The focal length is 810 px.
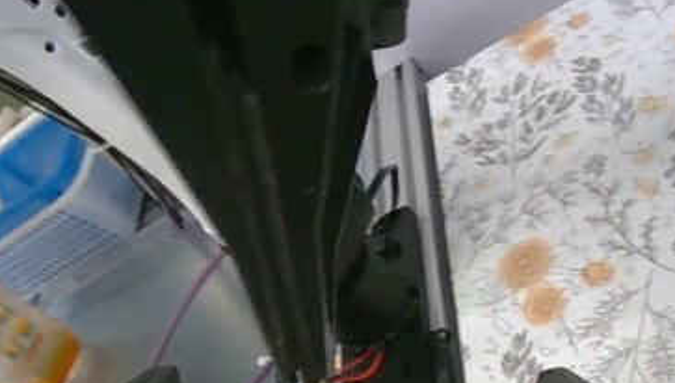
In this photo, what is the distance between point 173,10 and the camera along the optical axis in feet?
0.42

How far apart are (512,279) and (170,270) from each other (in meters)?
0.41

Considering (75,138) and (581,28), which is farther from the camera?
(75,138)

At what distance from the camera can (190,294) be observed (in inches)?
29.79

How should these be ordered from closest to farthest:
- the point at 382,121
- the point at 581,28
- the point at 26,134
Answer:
the point at 581,28, the point at 382,121, the point at 26,134

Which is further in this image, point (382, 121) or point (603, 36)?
point (382, 121)

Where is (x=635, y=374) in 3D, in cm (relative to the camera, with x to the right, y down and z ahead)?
(16.5, 10.2, 43.3)

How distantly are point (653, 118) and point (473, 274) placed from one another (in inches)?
6.38

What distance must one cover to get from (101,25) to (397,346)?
0.45m

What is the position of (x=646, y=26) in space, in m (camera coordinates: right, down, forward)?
(0.233, -0.123, 0.614)

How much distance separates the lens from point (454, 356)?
0.53m

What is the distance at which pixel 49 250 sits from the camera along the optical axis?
2.986ft

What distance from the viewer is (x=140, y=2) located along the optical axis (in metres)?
0.13

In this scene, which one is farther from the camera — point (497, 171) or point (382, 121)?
point (382, 121)

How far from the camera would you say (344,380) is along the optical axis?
0.55 metres

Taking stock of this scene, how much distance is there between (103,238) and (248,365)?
0.34 metres

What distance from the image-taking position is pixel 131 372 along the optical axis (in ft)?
2.46

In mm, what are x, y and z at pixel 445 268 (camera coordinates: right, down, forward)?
(79, 57, 581)

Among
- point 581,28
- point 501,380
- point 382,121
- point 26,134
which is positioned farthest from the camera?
point 26,134

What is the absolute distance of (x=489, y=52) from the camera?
0.72 m

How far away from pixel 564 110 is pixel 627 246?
150 millimetres

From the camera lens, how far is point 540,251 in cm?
53.5

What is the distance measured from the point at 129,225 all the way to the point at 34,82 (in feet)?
1.71
